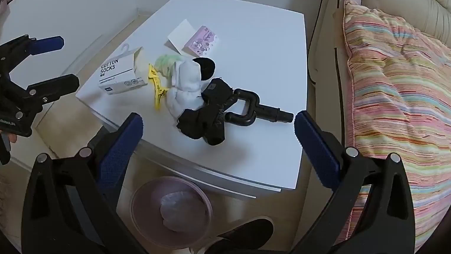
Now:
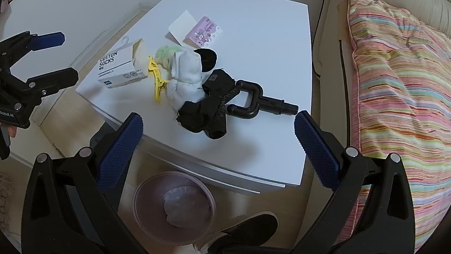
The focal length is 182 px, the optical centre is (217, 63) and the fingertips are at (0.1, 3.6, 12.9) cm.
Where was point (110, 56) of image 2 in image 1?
[111, 64]
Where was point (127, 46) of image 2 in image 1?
[128, 54]
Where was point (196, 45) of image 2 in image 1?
[195, 54]
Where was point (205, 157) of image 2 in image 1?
[202, 162]
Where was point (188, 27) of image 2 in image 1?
[187, 36]
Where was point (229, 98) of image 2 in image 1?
[226, 106]
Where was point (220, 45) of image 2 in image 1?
[218, 54]
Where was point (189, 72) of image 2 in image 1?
[189, 80]
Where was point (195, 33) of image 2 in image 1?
[193, 42]
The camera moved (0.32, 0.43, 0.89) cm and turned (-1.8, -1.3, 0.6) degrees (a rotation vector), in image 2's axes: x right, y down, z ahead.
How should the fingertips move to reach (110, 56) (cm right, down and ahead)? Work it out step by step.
In image 1: (111, 64)
Lens distortion: too large to triangulate
Estimated depth ~ 21.5 cm
Right of the camera ~ -14.5 cm
Down from the camera ~ -0.9 cm
Offset = (right, down, depth) - fingertips = (-14.5, -0.9, 21.5) - (0.1, 3.6, 12.9) = (-14.6, -4.5, 8.6) cm
Would the fingertips close on that exact spot? no
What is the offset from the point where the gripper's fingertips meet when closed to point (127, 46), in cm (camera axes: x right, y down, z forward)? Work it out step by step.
In image 1: (128, 54)
Lens distortion: small
Without the rotation = (128, 54) rotated by (1.8, 1.3, -0.6) degrees = (133, 49)
Shift in x = 133 - 127 = 6 px, too small to triangulate
Estimated depth ~ 22.0 cm
Right of the camera ~ -11.9 cm
Down from the camera ~ -2.3 cm
Offset = (right, down, depth) - fingertips = (-11.9, -2.3, 22.0) - (0.1, 3.6, 12.9) = (-12.0, -5.9, 9.1) cm
Would the fingertips close on that exact spot? no
